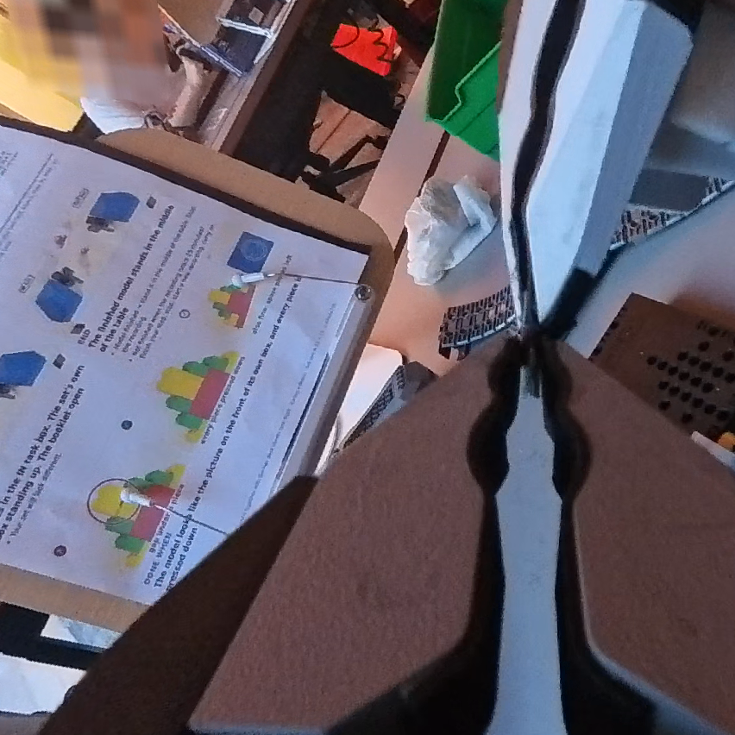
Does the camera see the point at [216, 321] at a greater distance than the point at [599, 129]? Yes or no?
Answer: yes
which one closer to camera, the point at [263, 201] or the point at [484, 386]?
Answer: the point at [484, 386]
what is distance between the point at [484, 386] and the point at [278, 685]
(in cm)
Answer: approximately 5.8 cm
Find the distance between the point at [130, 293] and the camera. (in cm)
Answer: approximately 54.0 cm
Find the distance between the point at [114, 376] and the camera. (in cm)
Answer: approximately 52.0 cm
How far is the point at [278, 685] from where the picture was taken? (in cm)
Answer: approximately 7.1 cm
